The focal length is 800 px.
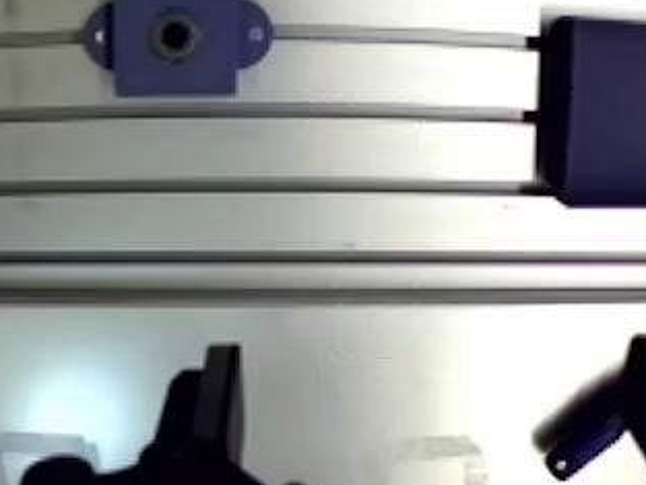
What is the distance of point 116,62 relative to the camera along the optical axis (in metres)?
0.462

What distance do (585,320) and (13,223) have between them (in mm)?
411

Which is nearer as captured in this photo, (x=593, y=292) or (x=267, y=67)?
(x=267, y=67)

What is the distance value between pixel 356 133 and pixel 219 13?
4.68 inches

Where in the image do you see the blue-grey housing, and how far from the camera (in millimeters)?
(178, 34), 464 millimeters

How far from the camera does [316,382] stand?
0.553 metres

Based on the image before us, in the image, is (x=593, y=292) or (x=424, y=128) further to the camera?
(x=593, y=292)

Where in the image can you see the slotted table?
[335,219]

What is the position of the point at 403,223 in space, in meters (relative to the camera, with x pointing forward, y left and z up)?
(0.533, -0.054, 0.013)

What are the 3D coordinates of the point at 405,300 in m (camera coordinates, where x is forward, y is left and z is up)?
(0.543, -0.057, -0.040)

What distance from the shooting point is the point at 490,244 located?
1.779 ft

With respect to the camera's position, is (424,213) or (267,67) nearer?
(267,67)

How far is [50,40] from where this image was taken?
484 mm

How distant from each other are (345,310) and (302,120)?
131 mm

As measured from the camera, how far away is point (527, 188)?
0.538 m

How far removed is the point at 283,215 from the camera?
0.526 meters

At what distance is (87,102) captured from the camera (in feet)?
1.615

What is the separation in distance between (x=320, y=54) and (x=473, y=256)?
0.575 ft

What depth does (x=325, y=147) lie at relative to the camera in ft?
1.687
